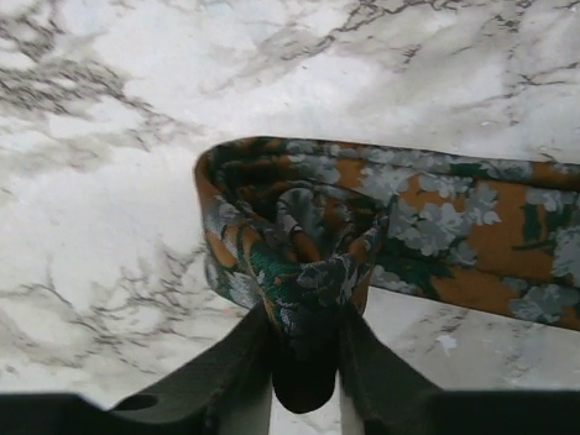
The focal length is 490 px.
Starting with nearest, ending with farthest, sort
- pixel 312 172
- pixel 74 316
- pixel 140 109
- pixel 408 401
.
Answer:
pixel 408 401 → pixel 312 172 → pixel 140 109 → pixel 74 316

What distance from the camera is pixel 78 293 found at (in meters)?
0.236

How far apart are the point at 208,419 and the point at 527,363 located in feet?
0.510

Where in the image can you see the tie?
[511,225]

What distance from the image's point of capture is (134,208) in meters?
0.220

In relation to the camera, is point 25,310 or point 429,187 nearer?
point 429,187

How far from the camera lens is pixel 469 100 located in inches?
6.76

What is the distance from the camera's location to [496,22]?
6.52 inches

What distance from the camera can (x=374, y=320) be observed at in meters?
0.195

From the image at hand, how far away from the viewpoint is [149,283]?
0.224 m

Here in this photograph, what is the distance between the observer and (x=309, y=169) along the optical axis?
18.2 centimetres

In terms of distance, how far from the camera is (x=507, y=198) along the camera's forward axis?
0.160m

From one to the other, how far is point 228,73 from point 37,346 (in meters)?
0.167

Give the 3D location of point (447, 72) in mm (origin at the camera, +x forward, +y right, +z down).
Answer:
(173, 56, -52)

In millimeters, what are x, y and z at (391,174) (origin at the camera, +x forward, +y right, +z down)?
(172, 36, -15)

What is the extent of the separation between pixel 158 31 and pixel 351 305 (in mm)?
141

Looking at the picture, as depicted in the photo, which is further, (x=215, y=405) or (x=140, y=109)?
(x=140, y=109)

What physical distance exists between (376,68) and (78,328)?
182mm
